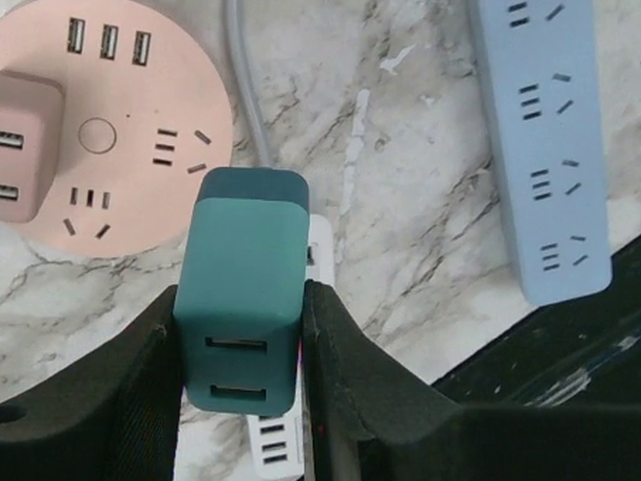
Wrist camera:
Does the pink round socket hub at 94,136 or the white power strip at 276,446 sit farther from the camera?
The white power strip.
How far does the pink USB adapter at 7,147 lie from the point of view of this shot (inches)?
About 7 in.
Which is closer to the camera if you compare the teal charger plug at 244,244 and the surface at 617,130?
The teal charger plug at 244,244.
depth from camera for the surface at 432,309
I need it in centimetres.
About 35 cm.
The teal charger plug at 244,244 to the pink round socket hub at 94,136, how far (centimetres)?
About 13 cm.
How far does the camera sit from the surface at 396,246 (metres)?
About 0.33 m.
